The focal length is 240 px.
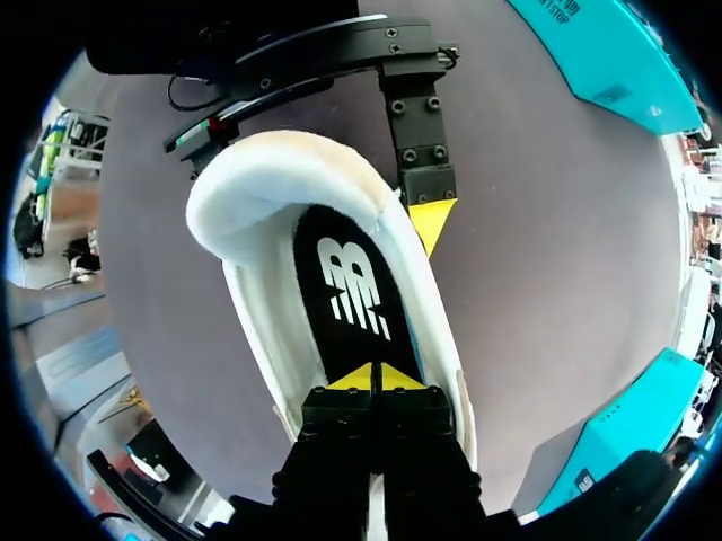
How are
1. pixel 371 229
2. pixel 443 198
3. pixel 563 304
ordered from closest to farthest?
1. pixel 371 229
2. pixel 443 198
3. pixel 563 304

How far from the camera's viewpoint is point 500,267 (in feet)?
0.515

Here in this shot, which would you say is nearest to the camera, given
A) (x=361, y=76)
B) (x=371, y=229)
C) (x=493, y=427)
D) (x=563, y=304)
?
(x=371, y=229)

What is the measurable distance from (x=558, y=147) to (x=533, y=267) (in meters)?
0.114

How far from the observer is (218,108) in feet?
0.207

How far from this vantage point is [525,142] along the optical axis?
0.460 ft

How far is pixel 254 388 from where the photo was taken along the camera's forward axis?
0.580ft

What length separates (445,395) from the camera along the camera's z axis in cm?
8.1

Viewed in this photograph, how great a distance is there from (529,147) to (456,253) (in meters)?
0.112

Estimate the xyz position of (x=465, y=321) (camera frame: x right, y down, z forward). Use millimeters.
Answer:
(64, 33, 164)

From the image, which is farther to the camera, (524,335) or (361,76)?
(524,335)

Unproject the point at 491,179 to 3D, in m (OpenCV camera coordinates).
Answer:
(0.082, -0.070, 0.147)

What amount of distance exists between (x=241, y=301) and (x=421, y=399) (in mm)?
74

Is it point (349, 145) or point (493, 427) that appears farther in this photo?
point (493, 427)

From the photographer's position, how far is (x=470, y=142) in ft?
0.468

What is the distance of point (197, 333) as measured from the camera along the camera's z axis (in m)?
0.170

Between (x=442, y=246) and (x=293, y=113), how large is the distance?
0.150 metres

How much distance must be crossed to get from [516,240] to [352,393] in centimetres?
15.1

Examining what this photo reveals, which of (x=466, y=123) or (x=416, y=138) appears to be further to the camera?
(x=466, y=123)

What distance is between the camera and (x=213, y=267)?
160 mm

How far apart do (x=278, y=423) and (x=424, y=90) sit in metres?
0.266

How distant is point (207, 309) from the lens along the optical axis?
16.6 centimetres

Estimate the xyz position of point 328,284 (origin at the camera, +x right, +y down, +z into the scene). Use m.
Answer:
(-0.025, 0.004, 0.119)
